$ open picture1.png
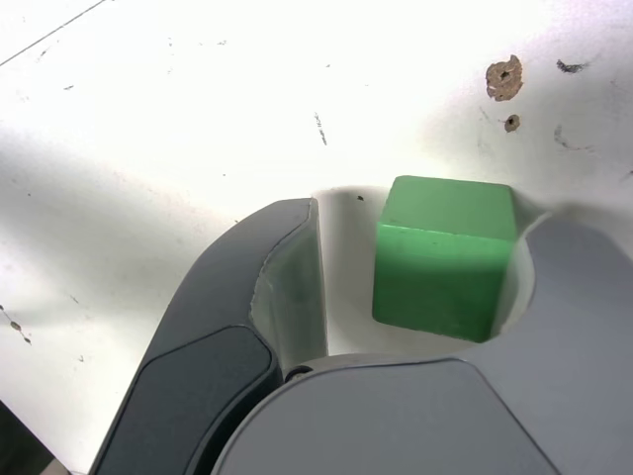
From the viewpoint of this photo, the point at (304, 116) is six inches away.
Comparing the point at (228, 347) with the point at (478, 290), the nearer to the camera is the point at (228, 347).
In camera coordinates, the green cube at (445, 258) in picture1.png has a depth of four inches.
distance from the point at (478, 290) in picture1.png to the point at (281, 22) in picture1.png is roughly four inches
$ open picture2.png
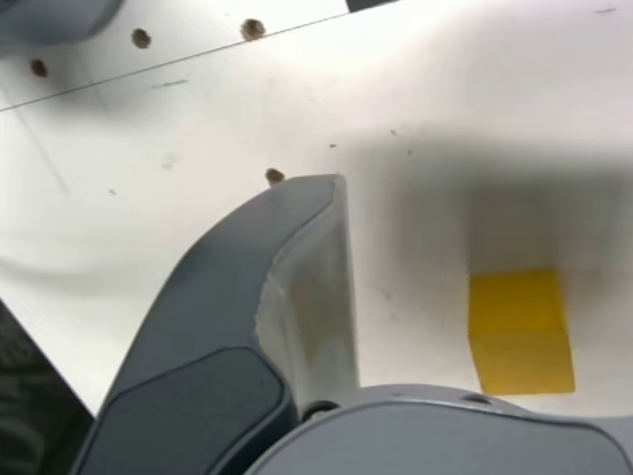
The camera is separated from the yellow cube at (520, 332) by nine inches.
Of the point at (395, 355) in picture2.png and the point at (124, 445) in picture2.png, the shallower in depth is the point at (124, 445) in picture2.png.
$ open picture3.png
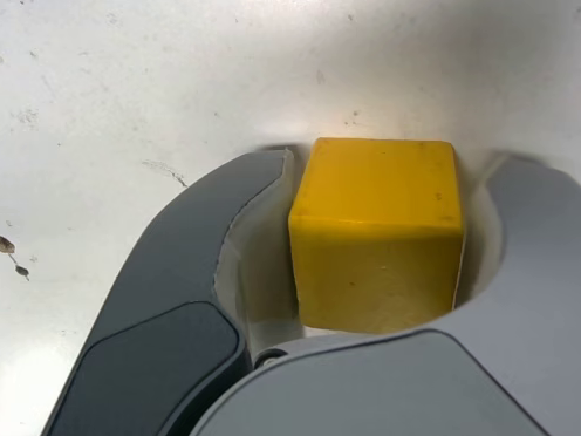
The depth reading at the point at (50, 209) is seven inches.
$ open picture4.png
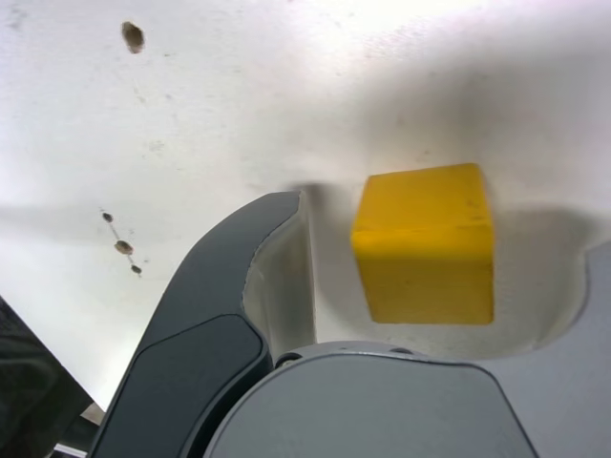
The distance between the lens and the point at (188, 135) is six inches.
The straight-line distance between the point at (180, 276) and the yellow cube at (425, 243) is three inches.
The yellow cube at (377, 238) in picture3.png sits four inches from the camera.
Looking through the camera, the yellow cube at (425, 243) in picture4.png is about four inches away.
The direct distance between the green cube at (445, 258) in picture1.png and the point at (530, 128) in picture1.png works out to two inches.
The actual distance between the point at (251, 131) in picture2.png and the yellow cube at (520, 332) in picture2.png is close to six inches.
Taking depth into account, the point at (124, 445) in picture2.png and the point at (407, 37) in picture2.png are seven inches apart.
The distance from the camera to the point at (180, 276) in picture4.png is three inches.
